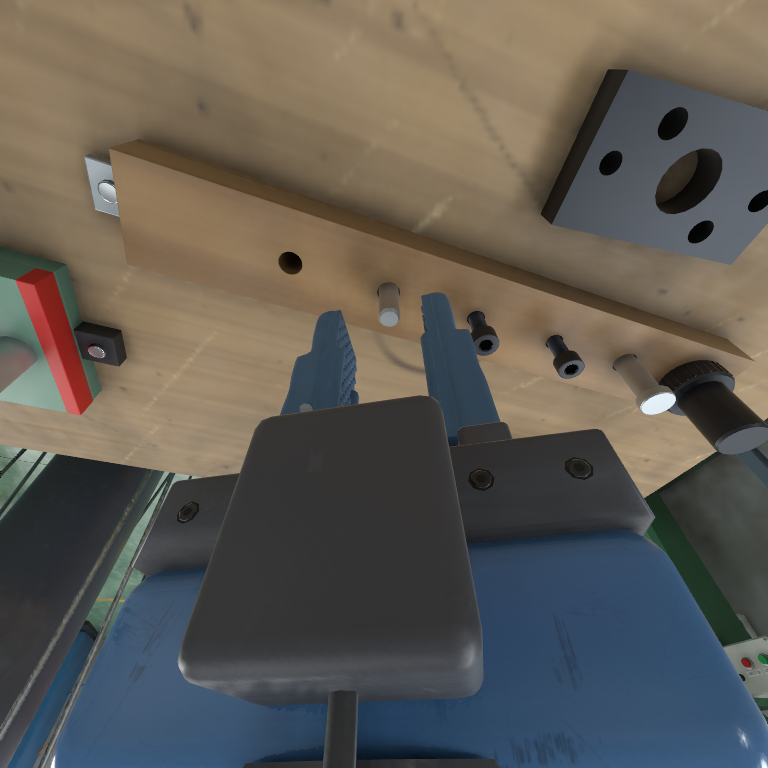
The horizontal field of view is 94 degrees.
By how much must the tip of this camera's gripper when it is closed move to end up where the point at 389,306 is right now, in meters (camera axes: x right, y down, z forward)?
(0.001, -0.011, 0.005)

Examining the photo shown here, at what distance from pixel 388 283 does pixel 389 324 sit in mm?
27

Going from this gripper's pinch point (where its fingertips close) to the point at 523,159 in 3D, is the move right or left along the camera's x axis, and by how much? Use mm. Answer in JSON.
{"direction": "right", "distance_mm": 63}

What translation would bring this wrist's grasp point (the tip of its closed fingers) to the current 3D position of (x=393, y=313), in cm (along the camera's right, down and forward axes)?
(0.3, -0.8, 0.4)

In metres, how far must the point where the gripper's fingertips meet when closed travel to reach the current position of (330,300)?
0.045

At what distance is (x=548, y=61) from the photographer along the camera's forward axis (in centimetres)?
14.1

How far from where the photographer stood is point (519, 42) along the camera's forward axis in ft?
0.451

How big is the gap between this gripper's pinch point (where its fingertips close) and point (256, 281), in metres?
0.073

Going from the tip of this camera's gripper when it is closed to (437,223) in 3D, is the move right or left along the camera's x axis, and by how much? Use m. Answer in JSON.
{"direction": "right", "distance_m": 0.026}

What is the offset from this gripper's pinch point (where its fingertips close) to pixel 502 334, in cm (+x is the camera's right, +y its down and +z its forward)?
(6.5, -0.4, 4.3)

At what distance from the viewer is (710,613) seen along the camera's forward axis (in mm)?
1339

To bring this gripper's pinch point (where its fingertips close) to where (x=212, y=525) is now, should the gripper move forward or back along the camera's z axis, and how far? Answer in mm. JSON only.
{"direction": "back", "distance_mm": 85}

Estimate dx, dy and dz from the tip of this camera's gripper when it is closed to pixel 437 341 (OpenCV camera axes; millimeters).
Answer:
(17, 10, -37)

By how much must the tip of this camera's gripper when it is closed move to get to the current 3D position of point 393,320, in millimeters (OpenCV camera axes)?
(3, -5, 7)

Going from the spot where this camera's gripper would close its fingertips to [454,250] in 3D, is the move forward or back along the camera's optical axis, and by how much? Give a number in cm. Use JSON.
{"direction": "forward", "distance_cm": 2.8}

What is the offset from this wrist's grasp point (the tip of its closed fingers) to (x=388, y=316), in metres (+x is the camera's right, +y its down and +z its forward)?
(0.001, -0.007, 0.005)

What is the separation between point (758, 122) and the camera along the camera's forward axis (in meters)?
0.142

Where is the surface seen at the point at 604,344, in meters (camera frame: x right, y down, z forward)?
(0.127, -0.023, 0.204)
